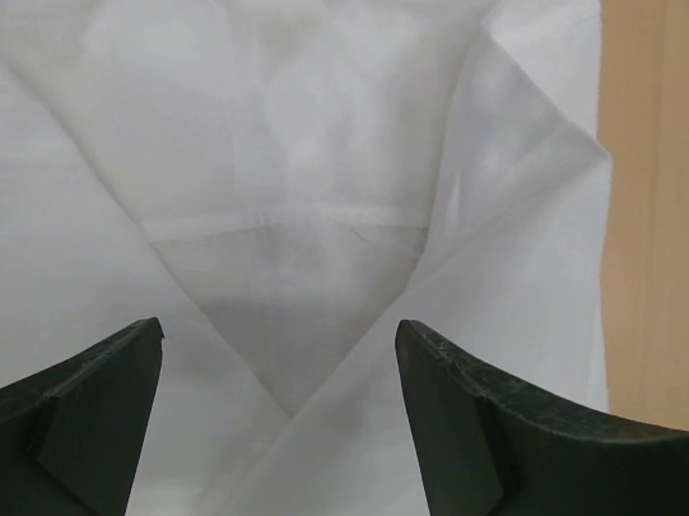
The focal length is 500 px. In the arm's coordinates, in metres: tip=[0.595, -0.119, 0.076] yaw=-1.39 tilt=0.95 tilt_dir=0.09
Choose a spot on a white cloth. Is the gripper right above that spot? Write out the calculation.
White cloth: pixel (282, 159)
Spot straight below the gripper: (269, 323)
Offset right in the image ≈ 0.005 m
Offset up in the image ≈ 0.062 m
Image right, in the arm's axes = (cos(yaw), sin(yaw)) = (cos(-1.39), sin(-1.39)) = (0.180, -0.984)
Image up, in the arm's axes = (-sin(yaw), cos(yaw)) = (0.984, 0.180)
Move = offset right × image right + offset up × image up = 0.005 × (0.180, -0.984) + 0.062 × (0.984, 0.180) = (0.062, 0.006) m
Goal = tip + move = (0.595, -0.119) + (0.062, 0.006) = (0.657, -0.113) m
Length of the move = √(0.062² + 0.006²) = 0.062 m
Lined up (within 0.02 m)? 0.062 ≥ 0.02, so no
